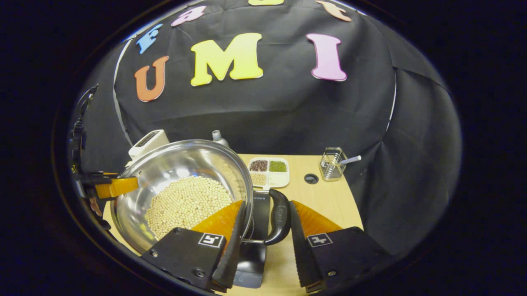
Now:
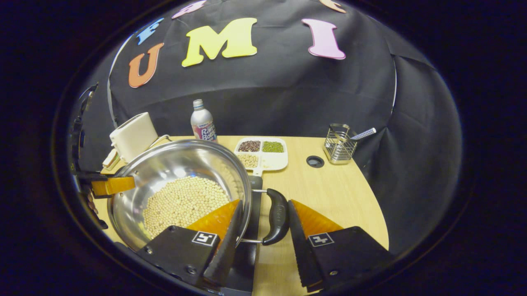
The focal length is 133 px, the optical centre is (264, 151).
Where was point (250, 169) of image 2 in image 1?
[260, 186]
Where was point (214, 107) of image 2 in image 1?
[224, 128]
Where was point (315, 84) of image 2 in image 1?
[316, 106]
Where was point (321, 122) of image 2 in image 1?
[320, 140]
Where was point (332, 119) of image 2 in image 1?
[330, 137]
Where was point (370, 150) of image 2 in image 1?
[366, 160]
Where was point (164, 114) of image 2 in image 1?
[177, 130]
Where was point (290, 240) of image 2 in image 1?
[290, 241]
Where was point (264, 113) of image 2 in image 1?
[270, 132]
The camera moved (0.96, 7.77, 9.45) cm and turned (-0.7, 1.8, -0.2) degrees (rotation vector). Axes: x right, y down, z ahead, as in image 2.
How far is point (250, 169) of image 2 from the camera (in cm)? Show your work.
In image 1: (260, 186)
Lens distortion: too large to triangulate
Depth ≈ 33.3 cm
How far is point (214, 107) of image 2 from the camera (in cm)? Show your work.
In image 1: (224, 128)
Lens distortion: too large to triangulate
Depth ≈ 54.9 cm
